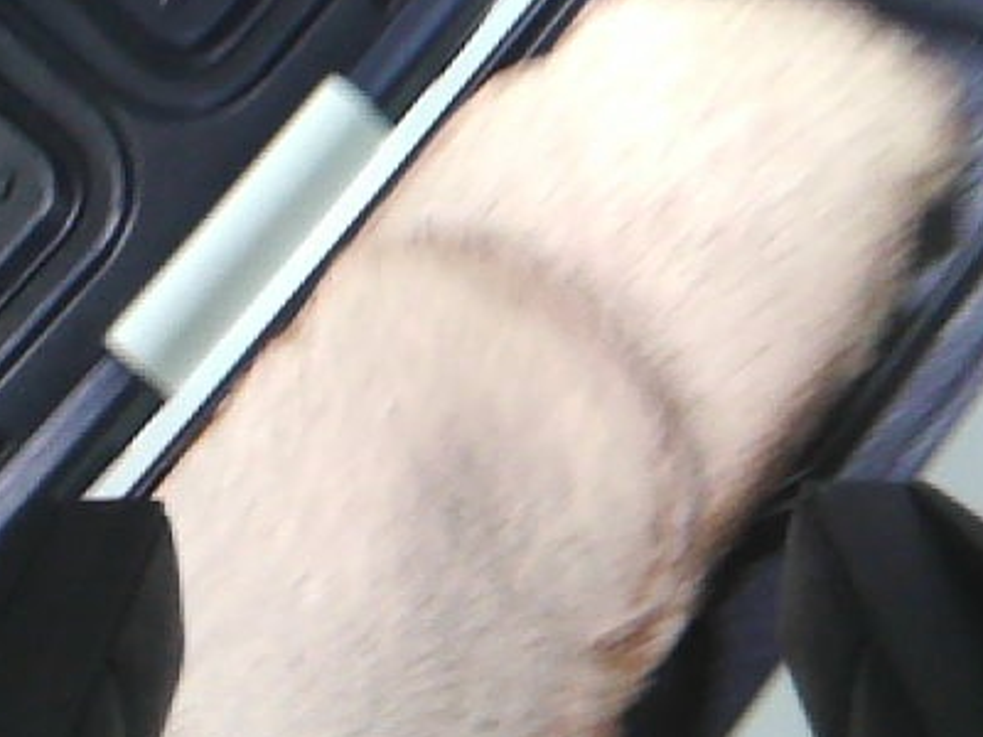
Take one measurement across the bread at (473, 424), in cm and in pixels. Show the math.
Real span ~ 8.6 cm
Endpoints: (297, 314), (705, 570)
Span in the image = sqrt((705 - 297)**2 + (570 - 314)**2) = 482 px
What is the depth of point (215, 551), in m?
0.210
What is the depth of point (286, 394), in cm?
21.7
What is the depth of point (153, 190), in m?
0.266
